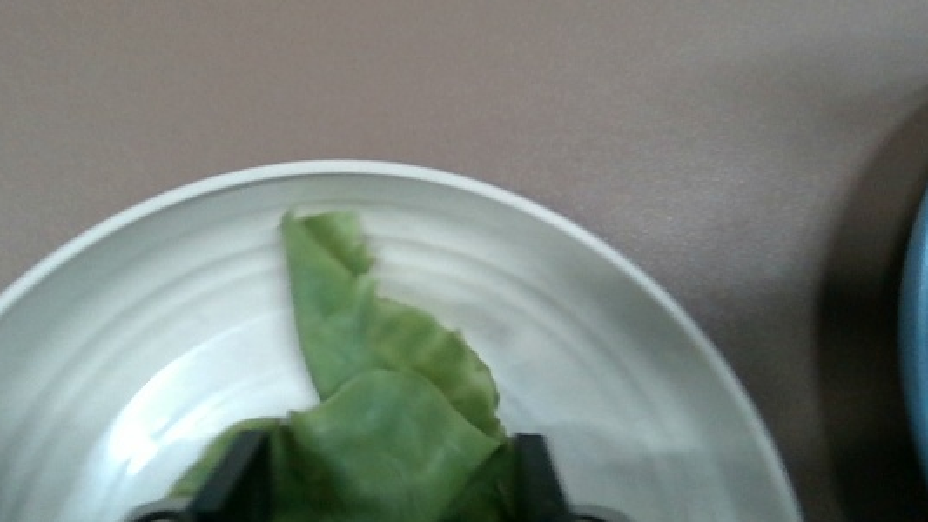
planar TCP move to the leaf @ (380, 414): 0 inches left, then 1 inch up.
